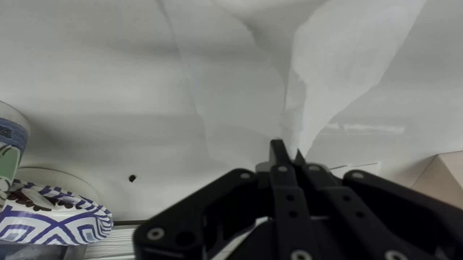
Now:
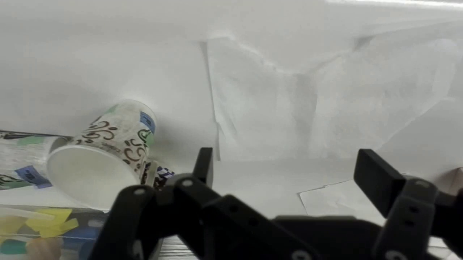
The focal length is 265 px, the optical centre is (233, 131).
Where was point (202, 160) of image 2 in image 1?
on the gripper
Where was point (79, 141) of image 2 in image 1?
out of view
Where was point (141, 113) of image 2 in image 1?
out of view
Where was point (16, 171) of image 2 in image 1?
out of view
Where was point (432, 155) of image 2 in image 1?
[405, 143]
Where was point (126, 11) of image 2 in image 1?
out of view
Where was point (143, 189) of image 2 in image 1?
on the gripper
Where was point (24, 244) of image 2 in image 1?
out of view
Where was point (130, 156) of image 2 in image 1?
out of view
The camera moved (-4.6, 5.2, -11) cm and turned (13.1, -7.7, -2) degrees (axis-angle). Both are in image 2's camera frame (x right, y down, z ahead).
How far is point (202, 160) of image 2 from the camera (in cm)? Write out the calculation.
In image 1: it moves with the camera, so can't triangulate
Depth by eye ≈ 13.9 cm
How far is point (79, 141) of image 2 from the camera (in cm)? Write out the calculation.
In image 1: out of view, so can't triangulate
Depth by eye ≈ 24.9 cm
